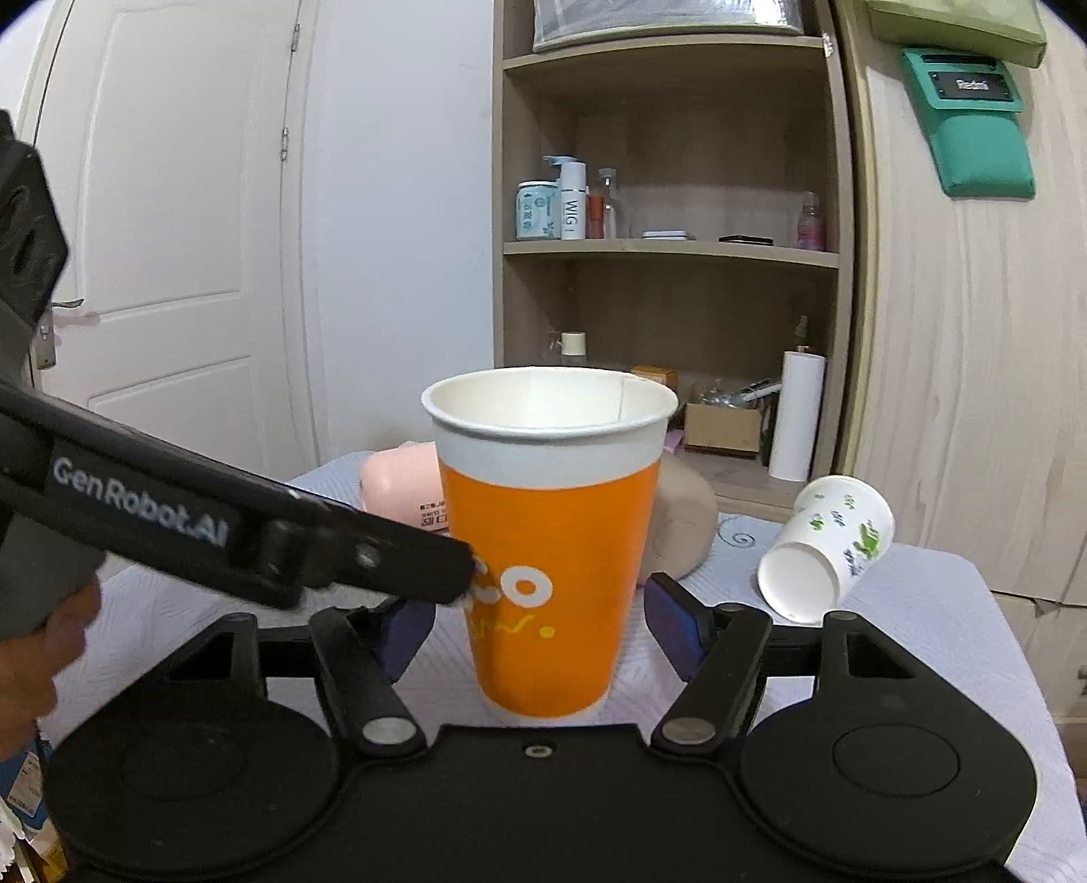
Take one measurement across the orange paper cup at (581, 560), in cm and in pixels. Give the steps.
Physical size ≈ 13.3 cm
Opposite edges: (543, 367), (607, 689)
Size in the image = sqrt((607 - 543)^2 + (689 - 367)^2) = 328 px
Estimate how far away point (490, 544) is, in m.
0.148
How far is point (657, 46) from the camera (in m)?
0.474
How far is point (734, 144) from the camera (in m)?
0.693
